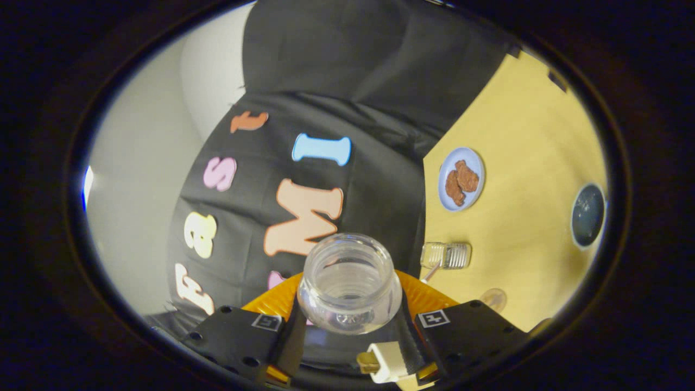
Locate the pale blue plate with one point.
[461, 178]
